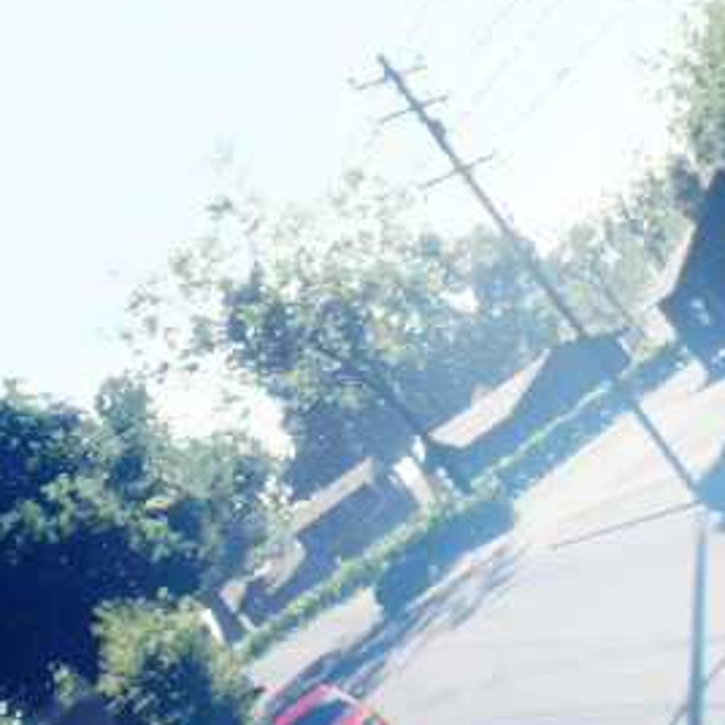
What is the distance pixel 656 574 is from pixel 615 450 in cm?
2402

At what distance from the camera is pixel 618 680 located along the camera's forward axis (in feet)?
38.1

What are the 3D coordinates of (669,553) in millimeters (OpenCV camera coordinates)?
(5882, 3675, 15695)

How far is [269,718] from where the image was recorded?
118ft

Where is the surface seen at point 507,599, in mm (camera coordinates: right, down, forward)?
(4023, 6464, 23224)

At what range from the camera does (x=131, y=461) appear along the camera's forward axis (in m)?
73.5

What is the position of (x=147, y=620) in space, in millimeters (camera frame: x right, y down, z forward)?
(-4320, 5521, 19885)

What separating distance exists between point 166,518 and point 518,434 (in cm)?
2520

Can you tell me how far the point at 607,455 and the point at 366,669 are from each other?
15.4m

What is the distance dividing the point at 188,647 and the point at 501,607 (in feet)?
25.6

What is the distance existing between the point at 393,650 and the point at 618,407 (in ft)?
104

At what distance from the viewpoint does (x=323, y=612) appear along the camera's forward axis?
78273 millimetres

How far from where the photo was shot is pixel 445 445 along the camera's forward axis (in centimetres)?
6503

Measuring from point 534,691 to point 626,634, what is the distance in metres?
1.90

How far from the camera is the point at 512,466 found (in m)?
53.2

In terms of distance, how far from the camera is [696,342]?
41.6m

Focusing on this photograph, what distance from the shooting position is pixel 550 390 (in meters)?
63.3

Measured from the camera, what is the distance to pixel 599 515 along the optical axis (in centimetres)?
2451
